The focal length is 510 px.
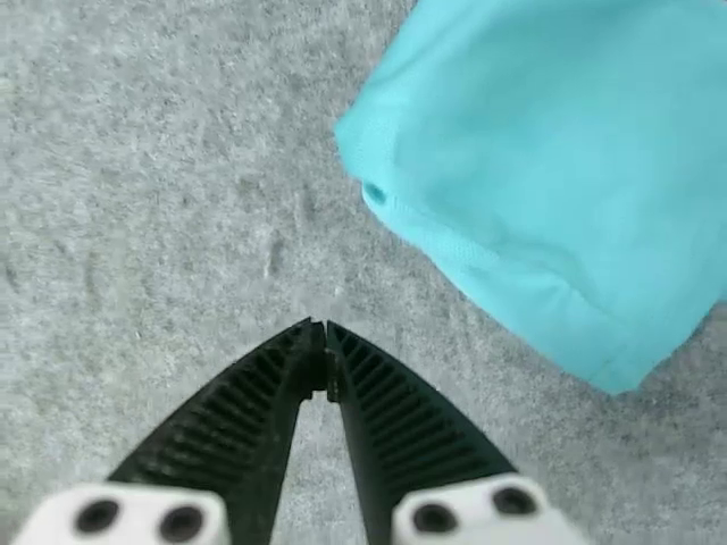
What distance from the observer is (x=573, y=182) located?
0.651ft

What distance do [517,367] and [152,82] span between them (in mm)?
210

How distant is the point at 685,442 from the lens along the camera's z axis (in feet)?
0.83

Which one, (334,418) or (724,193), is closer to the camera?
(724,193)

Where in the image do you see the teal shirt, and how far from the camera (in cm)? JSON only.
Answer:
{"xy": [568, 170], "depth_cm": 19.8}

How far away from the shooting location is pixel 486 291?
7.98 inches

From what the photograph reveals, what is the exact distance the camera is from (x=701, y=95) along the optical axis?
0.19 meters

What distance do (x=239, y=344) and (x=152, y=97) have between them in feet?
0.39

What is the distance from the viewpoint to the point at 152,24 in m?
0.22

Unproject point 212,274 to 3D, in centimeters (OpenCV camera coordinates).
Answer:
(-6.8, 0.4, 24.5)

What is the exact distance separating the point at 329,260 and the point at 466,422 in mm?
149

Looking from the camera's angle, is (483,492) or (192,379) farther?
(192,379)

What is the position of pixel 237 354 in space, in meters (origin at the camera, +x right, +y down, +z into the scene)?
(-0.059, 0.044, 0.255)

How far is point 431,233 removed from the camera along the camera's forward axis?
197 millimetres

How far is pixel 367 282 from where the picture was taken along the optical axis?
0.24 m

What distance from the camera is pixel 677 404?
247 mm

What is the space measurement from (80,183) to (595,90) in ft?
0.73

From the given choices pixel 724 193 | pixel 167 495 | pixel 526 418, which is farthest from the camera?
pixel 526 418
